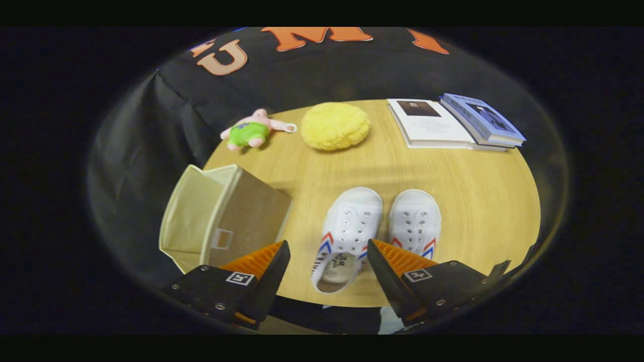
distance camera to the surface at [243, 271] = 0.084 m
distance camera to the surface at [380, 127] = 0.395 m
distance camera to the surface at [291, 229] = 0.319 m
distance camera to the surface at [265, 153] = 0.464 m
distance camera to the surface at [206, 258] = 0.146 m
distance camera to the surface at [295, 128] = 0.485 m
